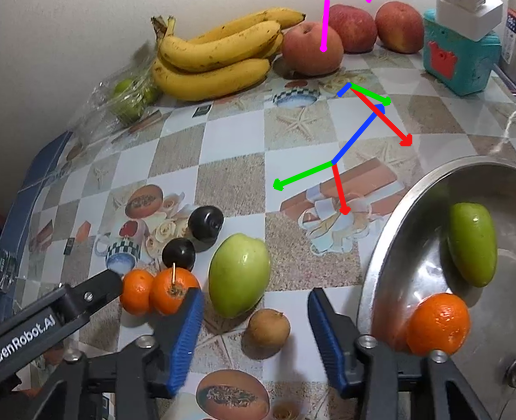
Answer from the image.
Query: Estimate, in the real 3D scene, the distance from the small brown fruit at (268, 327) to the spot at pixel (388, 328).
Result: roughly 7.1 cm
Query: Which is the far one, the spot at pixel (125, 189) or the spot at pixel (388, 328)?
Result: the spot at pixel (125, 189)
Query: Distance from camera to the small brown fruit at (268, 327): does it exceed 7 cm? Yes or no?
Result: yes
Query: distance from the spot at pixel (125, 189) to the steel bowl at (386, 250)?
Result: roughly 26.7 cm
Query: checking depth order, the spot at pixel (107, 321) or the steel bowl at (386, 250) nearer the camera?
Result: the steel bowl at (386, 250)
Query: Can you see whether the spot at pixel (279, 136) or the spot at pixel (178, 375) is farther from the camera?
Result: the spot at pixel (279, 136)
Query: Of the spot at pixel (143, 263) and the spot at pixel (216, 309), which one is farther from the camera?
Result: the spot at pixel (143, 263)
